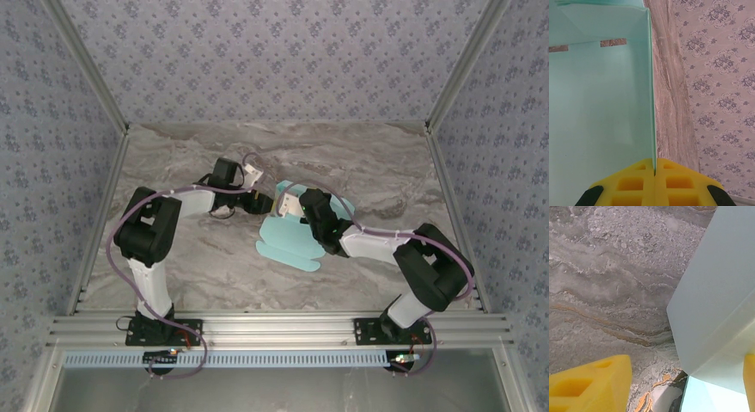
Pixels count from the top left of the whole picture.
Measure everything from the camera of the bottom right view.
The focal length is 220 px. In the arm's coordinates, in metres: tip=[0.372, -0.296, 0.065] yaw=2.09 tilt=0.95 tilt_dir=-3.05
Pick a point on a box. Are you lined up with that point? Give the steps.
Box: at (753, 280)
Where the gripper would land if lowered vertically: (648, 368)
Offset right in the picture ~ 0.001 m
Offset up in the picture ~ 0.025 m
Picture right, in the arm's axes = (cos(yaw), sin(yaw)) = (cos(2.09), sin(2.09)) = (-0.496, 0.868)
Picture up, in the arm's axes = (-sin(yaw), cos(yaw)) = (-0.868, -0.496)
Move = offset right * picture right + offset up * picture up = 0.001 * (-0.496, 0.868) + 0.025 * (-0.868, -0.496) = (-0.022, -0.012) m
Target = tip + move = (0.372, -0.296) + (-0.022, -0.012) = (0.350, -0.308) m
Distance to move = sqrt((-0.022)**2 + (-0.012)**2) = 0.025 m
Lined up (within 0.02 m)? 0.025 >= 0.02, so no
